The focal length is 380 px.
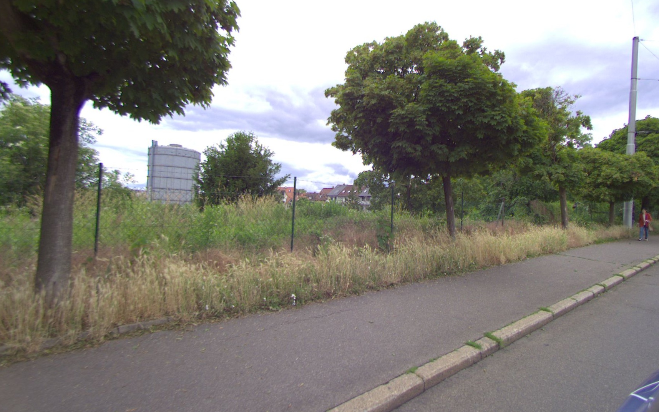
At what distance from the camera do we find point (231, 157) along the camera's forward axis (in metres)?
13.7

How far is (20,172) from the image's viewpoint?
1215 centimetres

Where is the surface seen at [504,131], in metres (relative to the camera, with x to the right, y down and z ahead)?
(3.28, -1.35, 7.08)

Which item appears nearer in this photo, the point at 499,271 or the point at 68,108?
the point at 68,108

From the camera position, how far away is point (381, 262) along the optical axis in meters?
6.87

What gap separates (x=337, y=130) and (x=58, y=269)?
284 inches

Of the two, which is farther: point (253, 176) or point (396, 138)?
point (253, 176)

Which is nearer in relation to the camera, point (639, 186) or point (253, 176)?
point (253, 176)

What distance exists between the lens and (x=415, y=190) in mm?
23481

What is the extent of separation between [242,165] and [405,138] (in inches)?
321

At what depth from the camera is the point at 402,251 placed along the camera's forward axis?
738 cm

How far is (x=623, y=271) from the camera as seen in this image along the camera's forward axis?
8.52 m

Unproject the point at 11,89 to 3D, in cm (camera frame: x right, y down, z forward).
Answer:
(-325, -114, 396)

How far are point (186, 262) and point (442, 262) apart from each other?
4.78m

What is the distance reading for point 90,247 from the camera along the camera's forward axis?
16.2ft

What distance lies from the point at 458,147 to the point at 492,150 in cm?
79

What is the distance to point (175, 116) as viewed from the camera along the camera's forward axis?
4062 mm

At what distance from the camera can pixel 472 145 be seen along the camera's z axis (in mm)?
8336

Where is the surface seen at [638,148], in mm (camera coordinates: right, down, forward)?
(17610, -3185, 21444)

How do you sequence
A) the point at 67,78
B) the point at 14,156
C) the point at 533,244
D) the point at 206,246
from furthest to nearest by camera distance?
the point at 14,156
the point at 533,244
the point at 206,246
the point at 67,78

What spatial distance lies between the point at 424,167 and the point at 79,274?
6.38m

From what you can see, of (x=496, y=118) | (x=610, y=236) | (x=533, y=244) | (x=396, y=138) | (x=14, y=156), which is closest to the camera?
(x=496, y=118)

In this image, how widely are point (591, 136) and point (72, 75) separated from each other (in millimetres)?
49014
